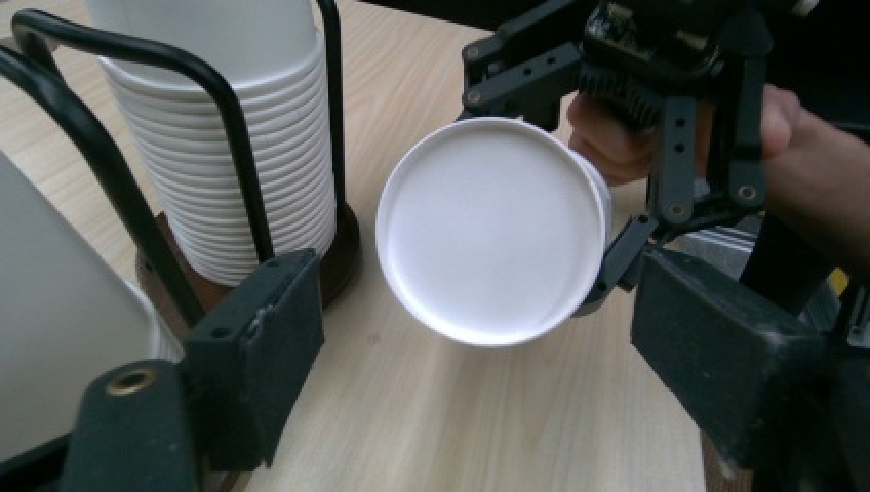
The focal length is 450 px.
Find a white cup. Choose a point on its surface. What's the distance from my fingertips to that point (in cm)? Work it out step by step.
Where the fingertips would meet: pixel (476, 272), depth ≈ 11.2 cm
White cup: pixel (493, 226), depth ≈ 10.5 cm
Forward = object depth − fingertip depth = 10.5 − 11.2 = -0.7 cm
Right of the fingertips ≈ 0.3 cm
Down from the fingertips ≈ -1.1 cm
Distance = √(forward² + right² + down²) = √((-0.7)² + 0.3² + (-1.1)²) = 1.3 cm
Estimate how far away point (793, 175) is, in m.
0.220
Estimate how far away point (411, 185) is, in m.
0.109
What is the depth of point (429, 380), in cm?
19.5
